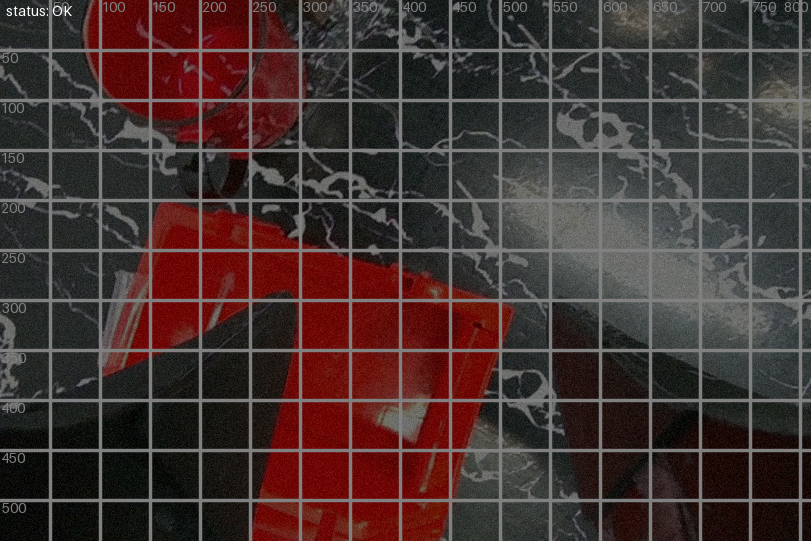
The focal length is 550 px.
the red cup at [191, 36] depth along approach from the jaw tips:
20.8 centimetres
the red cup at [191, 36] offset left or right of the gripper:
left by 13.4 centimetres
